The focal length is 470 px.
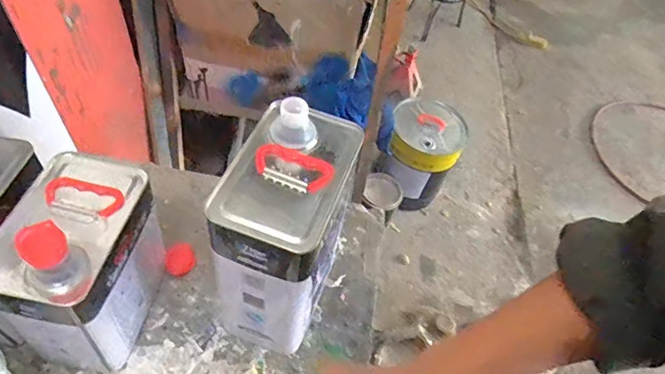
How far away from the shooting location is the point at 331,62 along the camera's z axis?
0.916 m

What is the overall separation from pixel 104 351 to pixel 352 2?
66.1 cm

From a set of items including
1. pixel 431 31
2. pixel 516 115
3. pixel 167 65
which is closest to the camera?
pixel 167 65

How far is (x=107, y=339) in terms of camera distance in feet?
1.680

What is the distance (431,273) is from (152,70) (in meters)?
1.105

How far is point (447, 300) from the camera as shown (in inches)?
62.34

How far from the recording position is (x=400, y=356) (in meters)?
1.101

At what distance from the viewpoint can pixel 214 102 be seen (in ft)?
3.391

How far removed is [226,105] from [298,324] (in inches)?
23.10

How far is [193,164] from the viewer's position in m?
1.485

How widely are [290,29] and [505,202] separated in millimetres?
1328

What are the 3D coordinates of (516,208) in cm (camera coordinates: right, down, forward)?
(73.8, 8.6, 188.1)

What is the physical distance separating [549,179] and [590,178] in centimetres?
15.1

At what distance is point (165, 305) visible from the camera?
61.8 cm

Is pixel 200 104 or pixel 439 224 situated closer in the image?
pixel 200 104

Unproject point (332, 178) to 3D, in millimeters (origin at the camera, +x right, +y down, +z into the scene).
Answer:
(0, -8, 449)

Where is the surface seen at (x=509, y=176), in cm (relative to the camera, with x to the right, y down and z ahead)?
(74.9, -4.6, 198.6)

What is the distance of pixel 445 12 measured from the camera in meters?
2.434

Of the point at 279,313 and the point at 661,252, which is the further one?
the point at 279,313

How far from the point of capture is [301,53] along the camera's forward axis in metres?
0.896

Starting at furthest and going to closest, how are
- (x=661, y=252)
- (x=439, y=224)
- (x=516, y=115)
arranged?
(x=516, y=115) > (x=439, y=224) > (x=661, y=252)

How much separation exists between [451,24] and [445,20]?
0.173 ft
